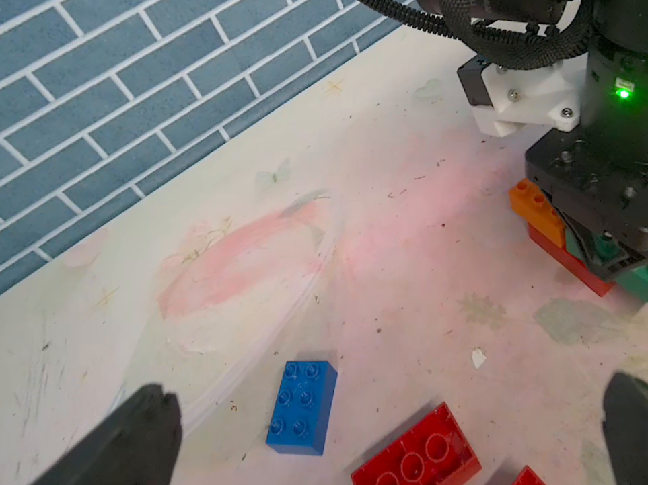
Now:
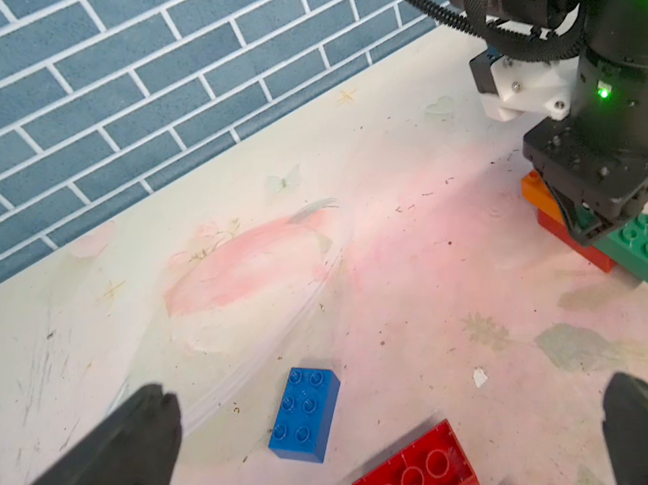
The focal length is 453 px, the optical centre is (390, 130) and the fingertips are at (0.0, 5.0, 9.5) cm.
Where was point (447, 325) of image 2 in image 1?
[444, 308]
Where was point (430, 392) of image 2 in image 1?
[428, 376]
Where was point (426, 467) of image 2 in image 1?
[426, 453]
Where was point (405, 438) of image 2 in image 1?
[404, 424]
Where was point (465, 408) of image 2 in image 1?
[464, 389]
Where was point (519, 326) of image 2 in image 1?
[517, 303]
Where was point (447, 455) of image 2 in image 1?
[447, 439]
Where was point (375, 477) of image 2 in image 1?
[374, 466]
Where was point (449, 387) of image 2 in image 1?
[448, 370]
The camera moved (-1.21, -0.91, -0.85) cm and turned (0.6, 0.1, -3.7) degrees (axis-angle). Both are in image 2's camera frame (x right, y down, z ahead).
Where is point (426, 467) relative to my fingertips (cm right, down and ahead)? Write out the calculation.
Same point in image 1: (426, 453)
Lens distortion: small
Corrected for the turn = (426, 453) rotated by (-0.6, -0.1, 3.7) degrees = (404, 462)
Disparity in x = 404 - 426 = -22 px
Pixels from centre = 404 - 390 = 14 px
Depth = (focal length * move right - pixels from centre * move ahead) / disparity = (453 * (-1.21) - 14 * (-0.85)) / (-22) = (-548.13 - (-11.9)) / (-22) = -536.23 / (-22) = 24.4 cm
Right of the camera ≈ 2.0 cm
Down from the camera ≈ 17.0 cm
Offset = (right, down, depth) - fingertips = (2.0, 17.0, 24.4) - (0.0, 5.0, 9.5) = (2.0, 12.0, 14.9) cm
Is that point where the fingertips would close? no
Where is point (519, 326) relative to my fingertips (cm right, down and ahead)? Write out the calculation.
Same point in image 1: (517, 303)
Lens distortion: small
Corrected for the turn = (517, 303) rotated by (-0.6, -0.1, 3.7) degrees = (505, 316)
Disparity in x = 505 - 519 = -14 px
Pixels from centre = 505 - 390 = 115 px
Depth = (focal length * move right - pixels from centre * move ahead) / disparity = (453 * (-1.21) - 115 * (-0.85)) / (-14) = (-548.13 - (-97.75)) / (-14) = -450.38 / (-14) = 32.2 cm
Right of the camera ≈ 9.2 cm
Down from the camera ≈ 12.9 cm
Offset = (right, down, depth) - fingertips = (9.2, 12.9, 32.2) - (0.0, 5.0, 9.5) = (9.2, 7.9, 22.7) cm
Is that point where the fingertips would close? no
